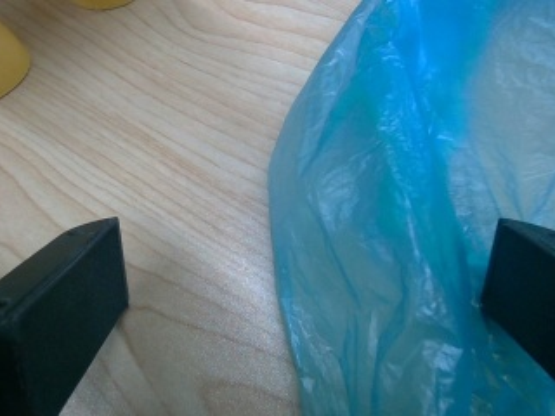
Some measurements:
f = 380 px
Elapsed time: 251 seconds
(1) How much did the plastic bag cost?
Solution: Can't tell from the photo.
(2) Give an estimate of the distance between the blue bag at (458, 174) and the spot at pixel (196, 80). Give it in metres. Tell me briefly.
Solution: About 0.090 meters apart.
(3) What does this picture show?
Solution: A thin, crinkled plastic bag lies on a light wood-grain surface between two dark gripper fingers, with parts of yellow objects at the upper left.
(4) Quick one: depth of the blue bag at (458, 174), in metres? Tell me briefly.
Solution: Roughly 0.098 meters.
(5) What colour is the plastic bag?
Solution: The plastic bag is blue.
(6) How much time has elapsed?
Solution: The elapsed time is 251 seconds.
